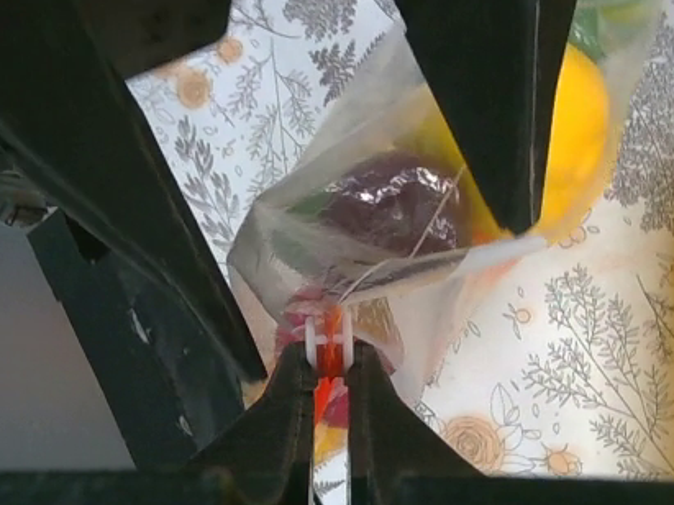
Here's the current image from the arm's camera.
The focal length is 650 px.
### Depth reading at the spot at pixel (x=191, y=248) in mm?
Roughly 119 mm

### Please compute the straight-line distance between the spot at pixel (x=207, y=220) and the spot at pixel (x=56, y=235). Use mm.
Roughly 139 mm

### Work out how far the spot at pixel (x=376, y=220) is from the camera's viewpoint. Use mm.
Roughly 180 mm

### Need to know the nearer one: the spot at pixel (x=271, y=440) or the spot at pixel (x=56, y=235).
The spot at pixel (x=271, y=440)

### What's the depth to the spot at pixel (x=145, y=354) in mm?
Roughly 483 mm

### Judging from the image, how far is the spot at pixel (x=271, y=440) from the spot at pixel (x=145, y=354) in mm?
Roughly 422 mm

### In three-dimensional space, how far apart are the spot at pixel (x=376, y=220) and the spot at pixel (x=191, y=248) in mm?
Roughly 72 mm

